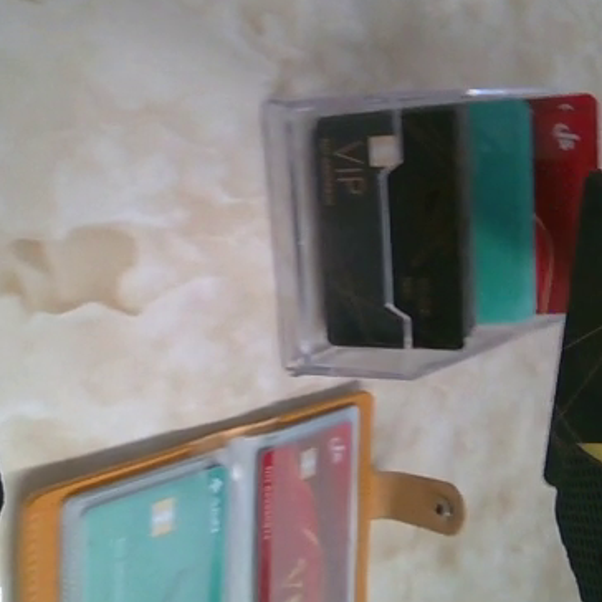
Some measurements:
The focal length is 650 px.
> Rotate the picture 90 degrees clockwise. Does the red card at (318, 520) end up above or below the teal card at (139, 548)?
below
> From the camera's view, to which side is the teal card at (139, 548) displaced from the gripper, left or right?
left
